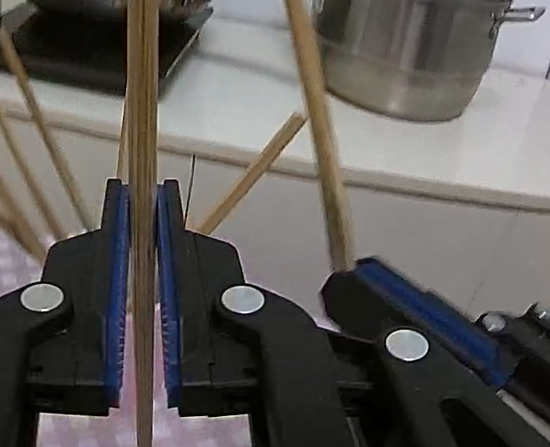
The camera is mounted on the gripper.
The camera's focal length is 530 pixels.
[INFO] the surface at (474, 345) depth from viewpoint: 135mm
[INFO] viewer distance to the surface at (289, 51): 833mm
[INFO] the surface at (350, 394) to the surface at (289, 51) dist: 814mm
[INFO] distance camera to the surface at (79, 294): 85mm
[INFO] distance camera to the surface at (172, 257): 96mm
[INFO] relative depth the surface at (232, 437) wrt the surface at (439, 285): -287mm
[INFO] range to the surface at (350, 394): 78mm
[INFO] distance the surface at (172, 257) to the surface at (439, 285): 582mm
